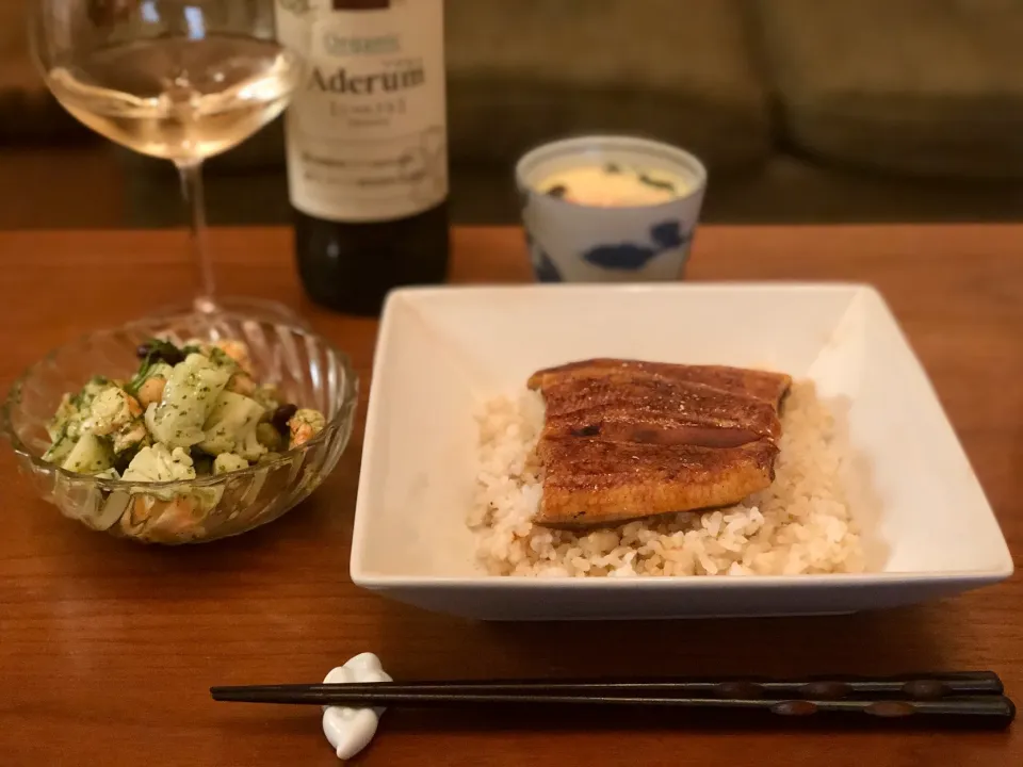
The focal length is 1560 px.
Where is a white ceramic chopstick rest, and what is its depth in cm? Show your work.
Location: (353, 719)
Endpoints: (342, 759), (363, 653)
Span in pixels = sqrt((363 - 342)^2 + (759 - 653)^2) = 108 px
Physical span: about 3.2 cm
Distance from the camera = focal length * physical span / span in pixels = 1560 * 3.2 / 108 = 46.2 cm
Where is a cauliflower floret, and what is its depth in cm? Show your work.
Location: (187, 402)
Endpoints: (163, 442), (209, 360)
Span in pixels = sqrt((209 - 163)^2 + (442 - 360)^2) = 94 px
Physical span: about 3.1 cm
Distance from the camera = focal length * physical span / span in pixels = 1560 * 3.1 / 94 = 51.4 cm
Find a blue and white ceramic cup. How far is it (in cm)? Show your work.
Location: (610, 228)
Endpoints: (522, 213), (699, 215)
Span in pixels = sqrt((699 - 522)^2 + (215 - 213)^2) = 177 px
Physical span: about 7.4 cm
Distance from the camera = focal length * physical span / span in pixels = 1560 * 7.4 / 177 = 65.2 cm
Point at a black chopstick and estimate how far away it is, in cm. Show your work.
Location: (702, 697)
Endpoints: (210, 690), (1009, 703)
Span in pixels = sqrt((1009 - 210)^2 + (703 - 690)^2) = 799 px
Physical span: about 23.5 cm
Distance from the camera = focal length * physical span / span in pixels = 1560 * 23.5 / 799 = 45.9 cm
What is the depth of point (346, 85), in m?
0.627
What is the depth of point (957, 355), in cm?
64.8
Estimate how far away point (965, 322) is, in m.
0.674
